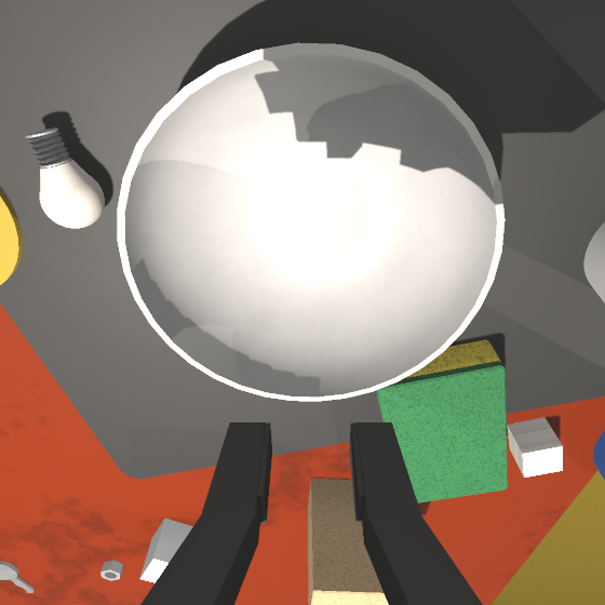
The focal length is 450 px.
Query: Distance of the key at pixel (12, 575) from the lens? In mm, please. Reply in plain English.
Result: The key at pixel (12, 575) sits about 400 mm away.
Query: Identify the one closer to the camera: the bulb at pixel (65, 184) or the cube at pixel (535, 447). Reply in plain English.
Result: The closer one is the bulb.
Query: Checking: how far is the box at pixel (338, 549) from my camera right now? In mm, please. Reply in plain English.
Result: 289 mm, roughly.
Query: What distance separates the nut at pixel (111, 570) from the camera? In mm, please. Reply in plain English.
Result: The nut at pixel (111, 570) sits about 386 mm away.
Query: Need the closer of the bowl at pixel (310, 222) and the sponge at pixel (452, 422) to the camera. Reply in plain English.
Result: The bowl is in front.
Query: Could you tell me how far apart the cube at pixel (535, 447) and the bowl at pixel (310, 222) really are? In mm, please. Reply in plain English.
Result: About 206 mm apart.
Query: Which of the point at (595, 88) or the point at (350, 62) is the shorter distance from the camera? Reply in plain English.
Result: That would be the point at (350, 62).
